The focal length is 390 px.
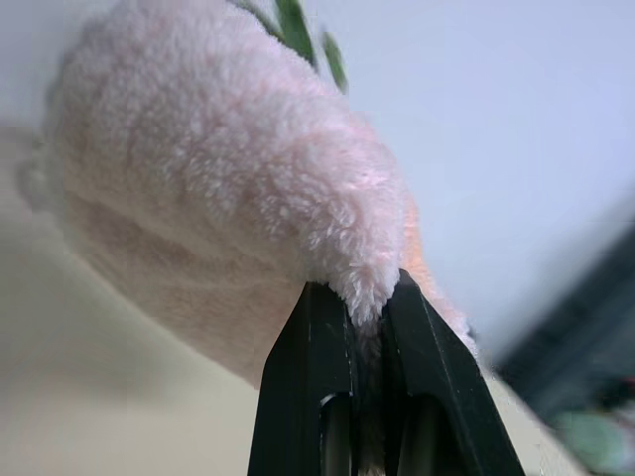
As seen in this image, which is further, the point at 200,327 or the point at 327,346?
the point at 200,327

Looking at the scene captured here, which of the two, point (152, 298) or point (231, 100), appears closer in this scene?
point (231, 100)

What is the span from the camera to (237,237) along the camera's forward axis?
0.259 feet

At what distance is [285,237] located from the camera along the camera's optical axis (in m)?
0.074

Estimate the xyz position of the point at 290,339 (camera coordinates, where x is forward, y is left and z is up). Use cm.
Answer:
(6.5, 0.5, -1.7)

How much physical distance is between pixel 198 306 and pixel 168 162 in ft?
0.174

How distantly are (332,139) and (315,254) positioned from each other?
0.076 feet

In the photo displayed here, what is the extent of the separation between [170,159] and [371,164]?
0.137 feet

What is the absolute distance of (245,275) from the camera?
9.2 cm

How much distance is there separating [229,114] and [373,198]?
0.034m

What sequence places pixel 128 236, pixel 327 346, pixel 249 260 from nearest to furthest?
pixel 327 346
pixel 249 260
pixel 128 236

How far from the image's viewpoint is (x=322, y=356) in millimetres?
62

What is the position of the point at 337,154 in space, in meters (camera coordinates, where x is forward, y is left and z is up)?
(0.075, -0.004, 0.017)

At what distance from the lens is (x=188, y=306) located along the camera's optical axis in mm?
123

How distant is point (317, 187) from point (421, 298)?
2.8 cm

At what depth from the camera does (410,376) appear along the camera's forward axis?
2.39 inches

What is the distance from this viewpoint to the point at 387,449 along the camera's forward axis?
0.067m

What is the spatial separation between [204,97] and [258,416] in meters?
0.062

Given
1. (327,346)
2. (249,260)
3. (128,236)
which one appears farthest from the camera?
(128,236)

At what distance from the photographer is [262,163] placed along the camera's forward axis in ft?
0.245

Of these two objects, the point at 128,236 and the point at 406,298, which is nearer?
the point at 406,298

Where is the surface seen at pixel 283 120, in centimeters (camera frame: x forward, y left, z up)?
(7.7, 0.7, 2.4)

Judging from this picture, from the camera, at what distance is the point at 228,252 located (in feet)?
0.285
